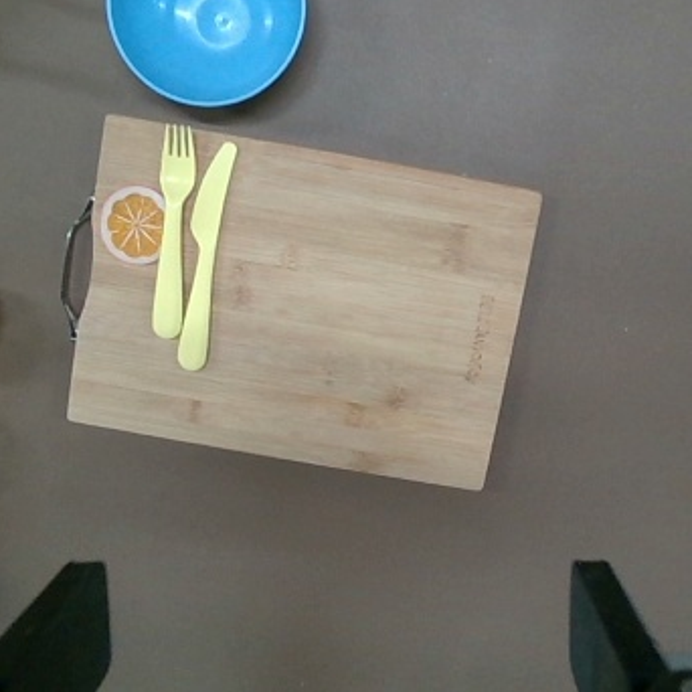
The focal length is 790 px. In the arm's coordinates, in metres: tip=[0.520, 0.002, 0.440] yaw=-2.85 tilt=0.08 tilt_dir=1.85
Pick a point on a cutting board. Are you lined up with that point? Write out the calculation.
Cutting board: pixel (369, 288)
Going straight down, the gripper lands at: (378, 270)
Offset right in the image: about -0.007 m
Offset up in the image: about -0.014 m
Image right, in the arm's axes = (cos(yaw), sin(yaw)) = (cos(-2.85), sin(-2.85)) = (-0.958, -0.287)
Image up, in the arm's axes = (-sin(yaw), cos(yaw)) = (0.287, -0.958)
Move = offset right * image right + offset up * image up = -0.007 * (-0.958, -0.287) + (-0.014) * (0.287, -0.958) = (0.003, 0.015) m
New position = tip + move = (0.520, 0.002) + (0.003, 0.015) = (0.523, 0.017) m
Length of the move = sqrt(0.003^2 + 0.015^2) = 0.015 m
Lined up (within 0.02 m)? 0.015 < 0.02, so yes
